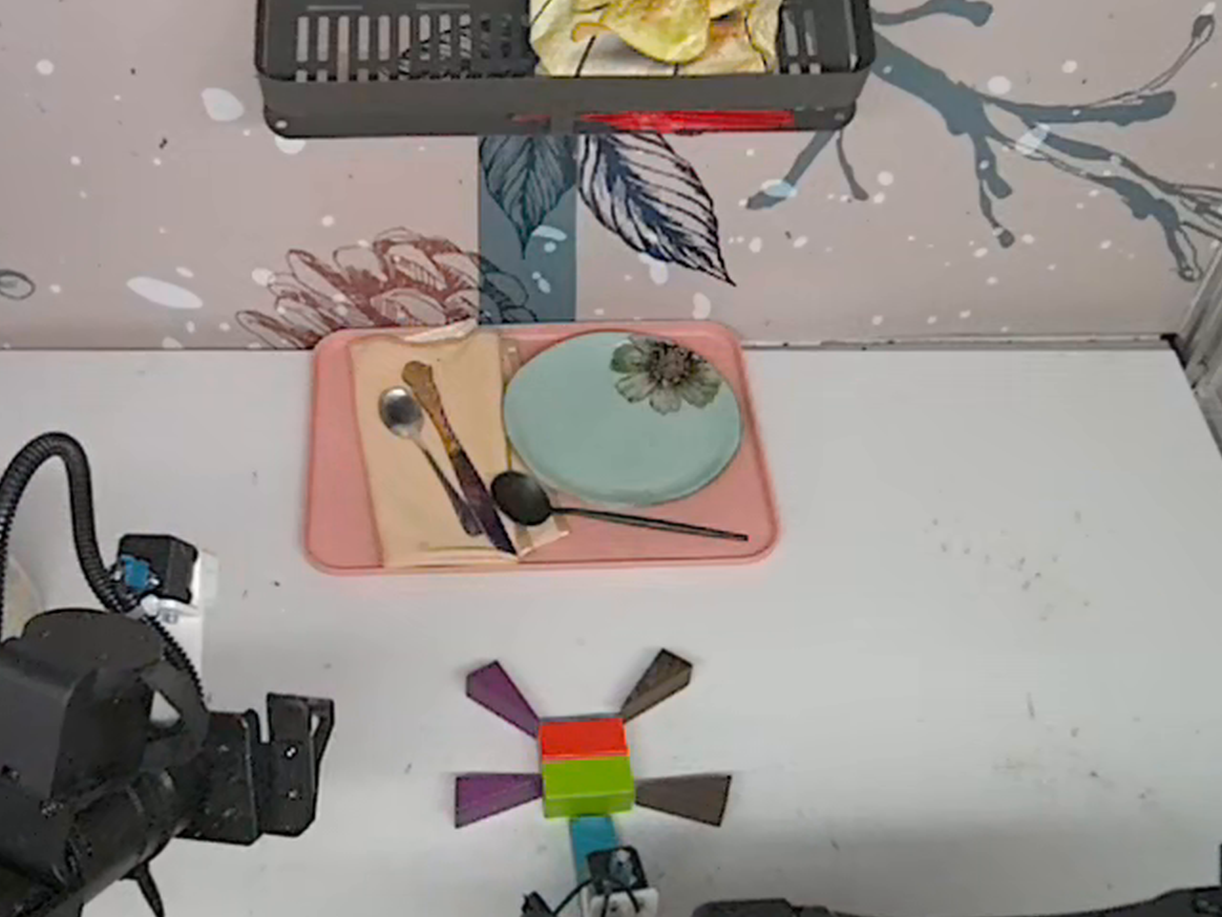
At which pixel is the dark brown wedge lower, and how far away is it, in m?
(667, 673), 0.992 m
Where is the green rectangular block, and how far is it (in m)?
(579, 784), 0.944 m
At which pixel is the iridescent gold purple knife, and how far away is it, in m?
(417, 369), 1.210 m
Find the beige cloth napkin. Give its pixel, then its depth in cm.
(434, 404), 118.6 cm
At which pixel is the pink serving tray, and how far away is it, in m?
(736, 514), 1.119 m
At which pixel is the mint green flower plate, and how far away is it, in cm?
(615, 417), 117.7 cm
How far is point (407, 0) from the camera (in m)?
0.96
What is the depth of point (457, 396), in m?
1.19
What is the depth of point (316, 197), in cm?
115.8
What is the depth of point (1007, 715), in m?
1.00
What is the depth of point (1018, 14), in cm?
102.9
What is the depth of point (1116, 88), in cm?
107.9
